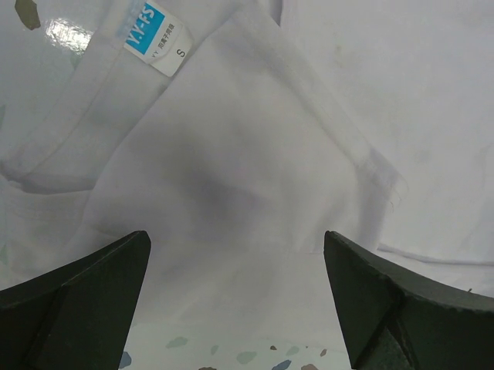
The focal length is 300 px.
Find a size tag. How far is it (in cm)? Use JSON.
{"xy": [158, 38], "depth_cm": 14.7}
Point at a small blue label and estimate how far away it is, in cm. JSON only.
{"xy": [143, 32], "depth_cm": 14.5}
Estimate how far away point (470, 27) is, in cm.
20.2
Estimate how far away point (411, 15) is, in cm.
18.6
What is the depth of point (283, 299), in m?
0.216
